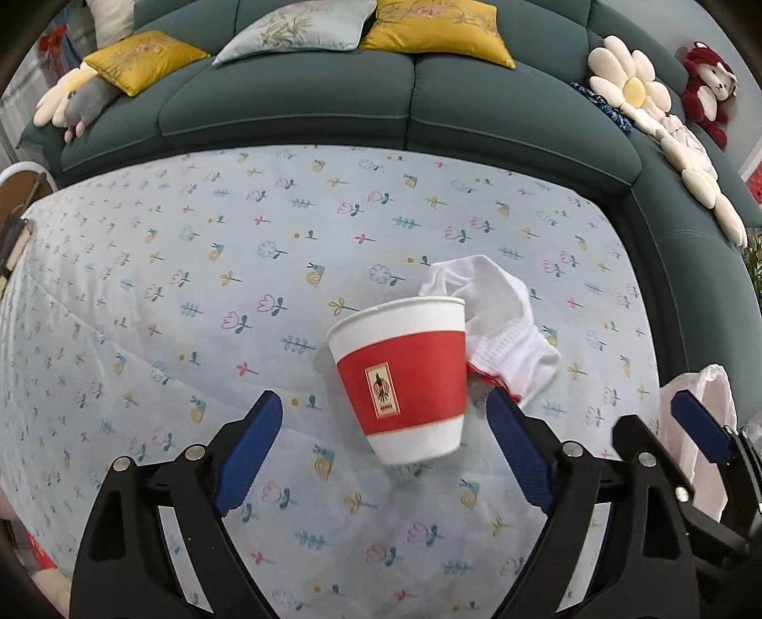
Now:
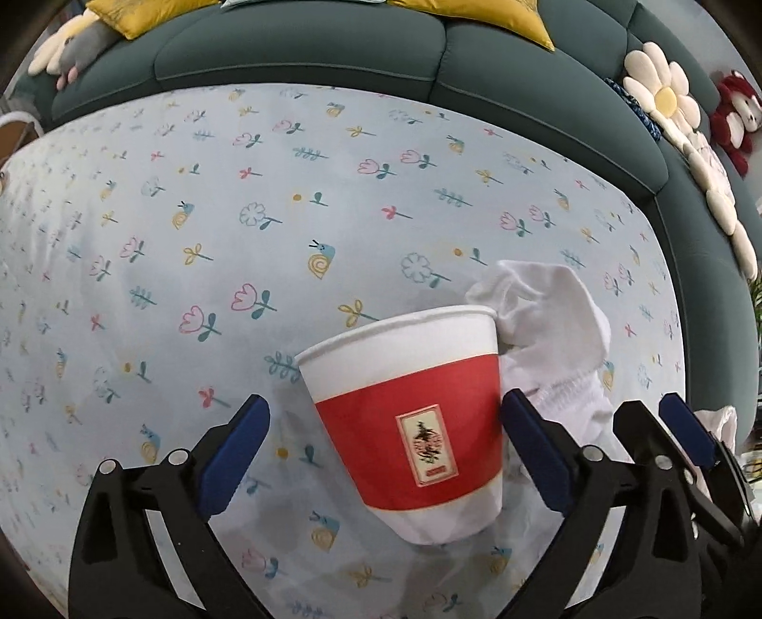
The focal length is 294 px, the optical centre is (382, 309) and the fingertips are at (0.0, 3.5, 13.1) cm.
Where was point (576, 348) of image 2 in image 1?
[504, 312]
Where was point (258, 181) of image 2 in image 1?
[268, 226]
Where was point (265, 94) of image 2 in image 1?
[265, 157]
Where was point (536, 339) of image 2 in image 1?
[475, 312]
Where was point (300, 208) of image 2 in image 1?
[299, 242]
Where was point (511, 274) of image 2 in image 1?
[444, 269]
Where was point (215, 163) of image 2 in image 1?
[235, 214]
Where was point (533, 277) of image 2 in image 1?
[460, 268]
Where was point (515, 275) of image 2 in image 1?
[446, 269]
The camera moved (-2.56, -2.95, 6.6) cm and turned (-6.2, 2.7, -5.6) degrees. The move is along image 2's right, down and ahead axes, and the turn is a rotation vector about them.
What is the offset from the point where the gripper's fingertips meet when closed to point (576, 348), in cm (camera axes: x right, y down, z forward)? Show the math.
Match in image 1: (504, 312)
Lens distortion: too large to triangulate
Depth ~ 11.8 cm
Right of the camera ~ 9.4 cm
Down from the camera ~ 1.9 cm
From the fingertips = (right, down, depth) - fingertips = (9.4, 1.9, 11.8) - (0.0, 3.5, 13.1) = (9.4, -1.6, -1.3) cm
Between the fingers? no
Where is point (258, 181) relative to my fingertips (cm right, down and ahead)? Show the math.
Match in image 1: (268, 226)
Lens distortion: too large to triangulate
Depth ~ 15.6 cm
Right of the camera ~ -7.6 cm
Down from the camera ~ -7.8 cm
From the fingertips = (right, down, depth) - fingertips = (-7.6, -7.8, 15.6) - (0.0, 3.5, 13.1) = (-7.6, -11.3, 2.5) cm
Between the fingers? no
